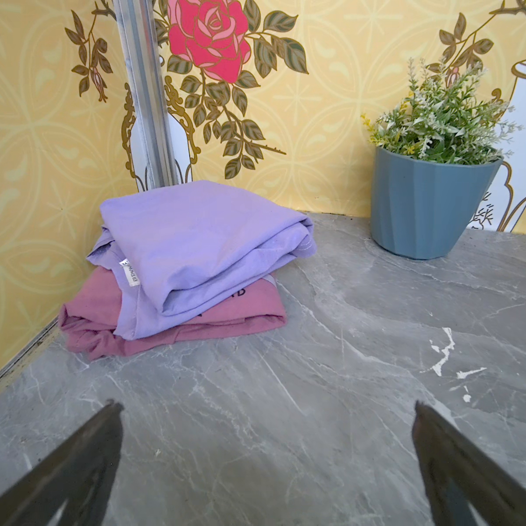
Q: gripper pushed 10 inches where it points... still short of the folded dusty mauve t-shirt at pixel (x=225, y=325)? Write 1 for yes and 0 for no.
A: 0
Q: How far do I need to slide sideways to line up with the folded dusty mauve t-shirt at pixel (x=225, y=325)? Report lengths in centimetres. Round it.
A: left by 4 centimetres
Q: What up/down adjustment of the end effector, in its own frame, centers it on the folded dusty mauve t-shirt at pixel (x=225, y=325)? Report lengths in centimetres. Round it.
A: down by 10 centimetres
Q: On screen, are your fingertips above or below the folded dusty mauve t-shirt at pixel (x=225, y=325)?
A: below
